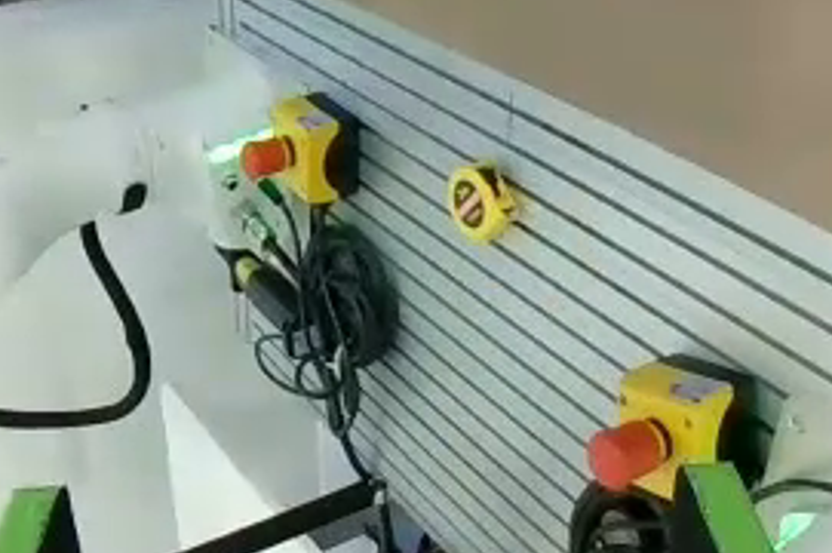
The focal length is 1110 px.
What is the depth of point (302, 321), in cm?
116.7
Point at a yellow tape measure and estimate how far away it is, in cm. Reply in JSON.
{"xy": [483, 204], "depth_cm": 85.8}
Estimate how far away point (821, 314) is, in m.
0.613
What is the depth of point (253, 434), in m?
1.333
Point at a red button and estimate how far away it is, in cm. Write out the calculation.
Position in the image: (633, 450)
Endpoints: (589, 467), (666, 445)
Size in pixels = √((666 − 589)² + (467 − 445)²) = 80 px
Real size ≈ 5.0 cm
Depth = focal length × real size / size in pixels = 1110 × 5.0 / 80 = 69.4 cm
